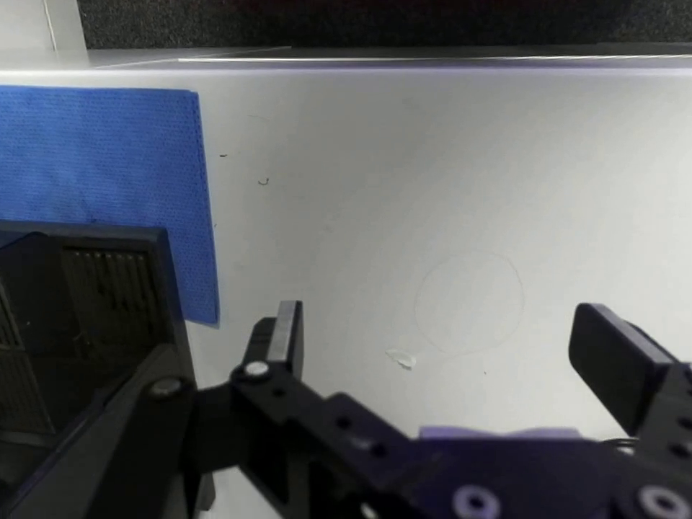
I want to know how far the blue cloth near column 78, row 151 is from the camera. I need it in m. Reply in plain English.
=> The blue cloth near column 78, row 151 lies at roughly 0.395 meters from the camera.
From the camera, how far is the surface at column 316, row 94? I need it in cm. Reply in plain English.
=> The surface at column 316, row 94 is at a depth of 34.4 centimeters.
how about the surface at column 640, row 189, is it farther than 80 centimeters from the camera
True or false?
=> false
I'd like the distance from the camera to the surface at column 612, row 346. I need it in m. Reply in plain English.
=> The distance between the lens and the surface at column 612, row 346 is 0.138 meters.
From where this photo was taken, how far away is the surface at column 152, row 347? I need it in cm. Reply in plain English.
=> The camera sees the surface at column 152, row 347 at a depth of 43.9 centimeters.
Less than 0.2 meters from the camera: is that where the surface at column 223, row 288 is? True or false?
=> false
